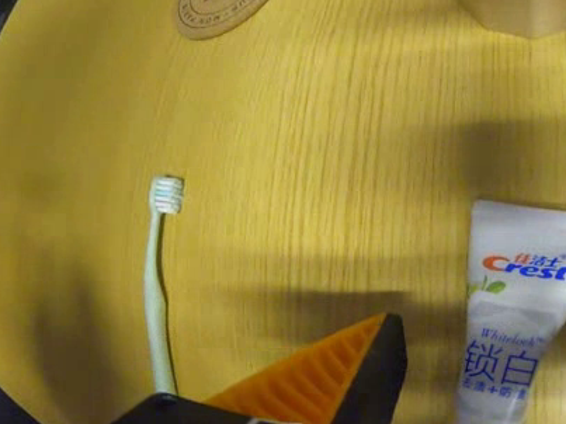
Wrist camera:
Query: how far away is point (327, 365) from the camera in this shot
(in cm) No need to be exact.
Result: 12 cm.
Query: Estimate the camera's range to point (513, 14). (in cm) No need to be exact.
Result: Looks like 14 cm.
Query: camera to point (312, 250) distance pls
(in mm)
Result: 196 mm, roughly.
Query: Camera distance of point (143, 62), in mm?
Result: Around 296 mm.
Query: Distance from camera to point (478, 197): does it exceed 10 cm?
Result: Yes
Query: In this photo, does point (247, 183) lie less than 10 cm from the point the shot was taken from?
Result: No
